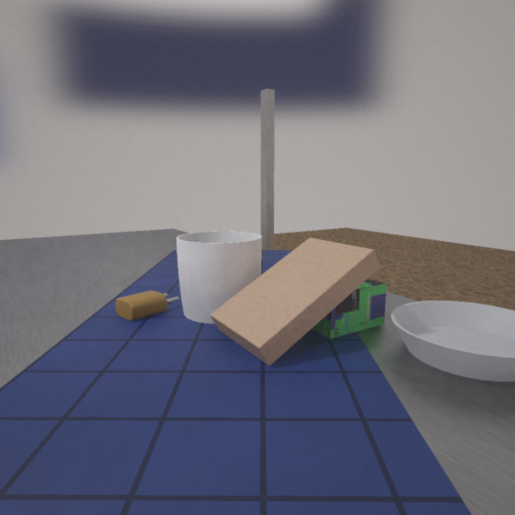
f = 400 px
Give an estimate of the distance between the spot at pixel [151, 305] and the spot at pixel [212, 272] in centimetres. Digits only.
8
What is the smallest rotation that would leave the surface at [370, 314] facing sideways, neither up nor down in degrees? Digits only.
0
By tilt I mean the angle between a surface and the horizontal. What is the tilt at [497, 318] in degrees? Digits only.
60
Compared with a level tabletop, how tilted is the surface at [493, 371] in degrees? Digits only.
60
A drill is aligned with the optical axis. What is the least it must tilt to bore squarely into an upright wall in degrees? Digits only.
11
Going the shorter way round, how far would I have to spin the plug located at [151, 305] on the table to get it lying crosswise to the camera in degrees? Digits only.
49
